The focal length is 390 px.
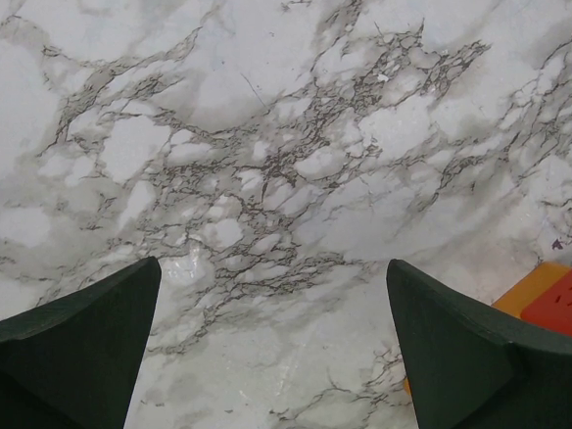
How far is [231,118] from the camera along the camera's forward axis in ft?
0.983

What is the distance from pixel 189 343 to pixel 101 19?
0.853ft

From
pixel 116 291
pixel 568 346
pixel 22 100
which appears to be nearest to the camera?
pixel 568 346

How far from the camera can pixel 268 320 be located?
0.300 meters

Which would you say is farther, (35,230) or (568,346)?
(35,230)

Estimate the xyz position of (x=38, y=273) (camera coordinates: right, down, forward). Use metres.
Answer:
(-0.190, 0.046, 0.294)

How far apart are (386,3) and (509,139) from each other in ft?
0.484

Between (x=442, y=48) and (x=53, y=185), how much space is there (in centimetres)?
32.4

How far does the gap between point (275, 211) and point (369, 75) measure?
130mm

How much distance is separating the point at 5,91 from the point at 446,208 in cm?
35.4

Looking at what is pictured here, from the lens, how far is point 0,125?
29.3 centimetres

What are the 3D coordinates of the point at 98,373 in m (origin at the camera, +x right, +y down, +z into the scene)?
(-0.050, 0.042, 0.101)

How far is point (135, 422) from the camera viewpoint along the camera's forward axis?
0.296 m

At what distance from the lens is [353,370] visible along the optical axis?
30.2 centimetres

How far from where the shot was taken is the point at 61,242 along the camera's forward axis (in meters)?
0.295

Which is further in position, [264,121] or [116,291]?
[264,121]

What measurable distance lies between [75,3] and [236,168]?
17.7cm

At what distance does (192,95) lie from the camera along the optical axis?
0.299 meters

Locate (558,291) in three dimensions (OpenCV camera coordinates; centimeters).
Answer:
(19.2, 5.4, 26.5)

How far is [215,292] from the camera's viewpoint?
0.299 m

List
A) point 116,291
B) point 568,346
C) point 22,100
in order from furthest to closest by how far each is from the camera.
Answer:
point 22,100 > point 116,291 > point 568,346

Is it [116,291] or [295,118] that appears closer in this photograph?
[116,291]

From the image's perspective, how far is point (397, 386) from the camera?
303mm
